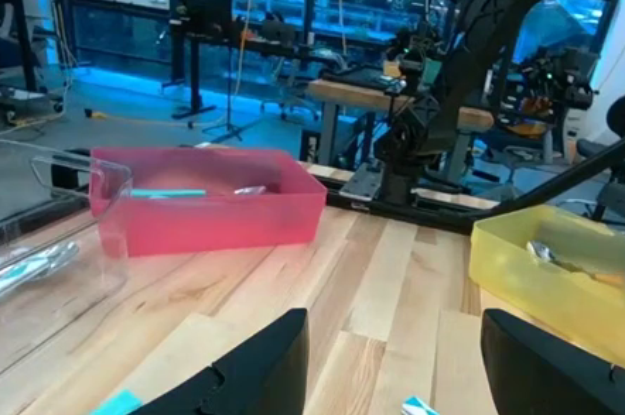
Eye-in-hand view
Would the gripper have to move left or right to meet the teal-and-white striped handle @ (x=420, y=414)?

It's right for the teal-and-white striped handle @ (x=420, y=414).

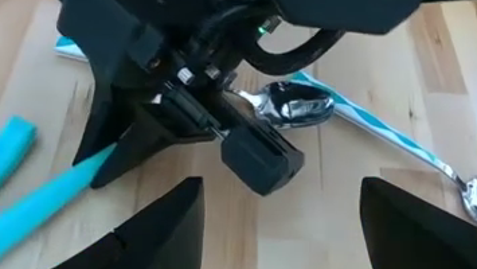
Would the gripper have to move left or right to meet the spoon @ (x=294, y=105)?

It's right for the spoon @ (x=294, y=105).

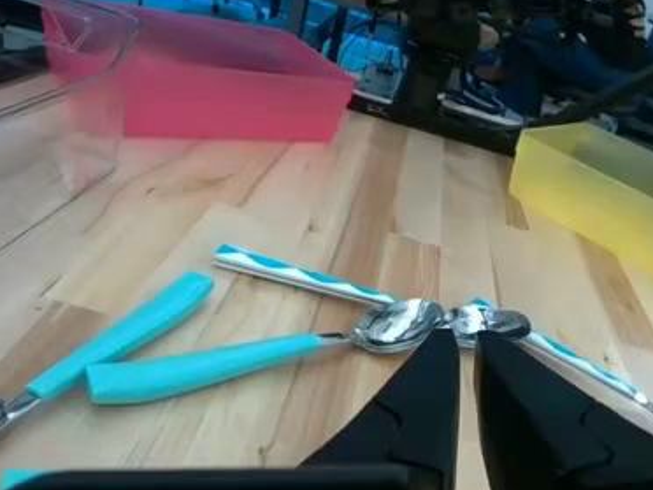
Would the gripper have to move left or right to meet the teal handle @ (x=155, y=318)?

It's left for the teal handle @ (x=155, y=318).

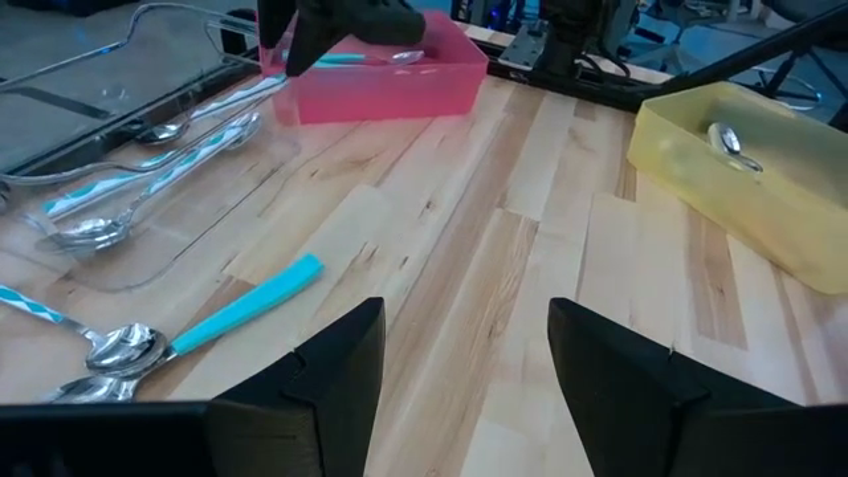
Would the gripper have to move left or right to meet the yellow tray @ (x=778, y=206)?

It's right for the yellow tray @ (x=778, y=206).

